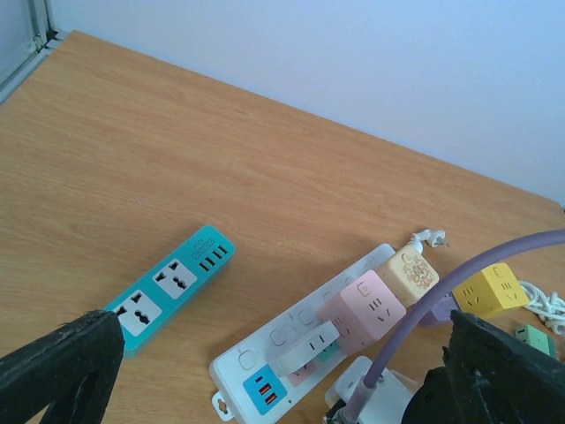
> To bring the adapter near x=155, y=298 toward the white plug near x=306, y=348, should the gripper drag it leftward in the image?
no
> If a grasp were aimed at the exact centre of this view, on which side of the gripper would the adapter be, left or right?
left
